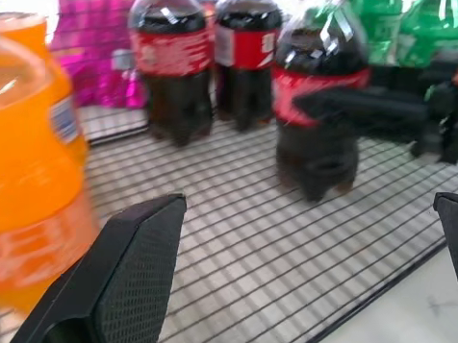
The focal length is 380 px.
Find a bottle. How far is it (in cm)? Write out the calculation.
Pixel: (321, 51)
Endpoints: (273, 77), (368, 77)
Span in the image = 368 − 273 = 95 px
True span ≈ 6.0 cm
Distance = focal length × true span ÷ span in the image = 380 × 6.0 ÷ 95 = 24.0 cm
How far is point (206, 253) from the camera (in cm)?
23.8
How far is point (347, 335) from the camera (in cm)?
19.5
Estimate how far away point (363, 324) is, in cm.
20.2
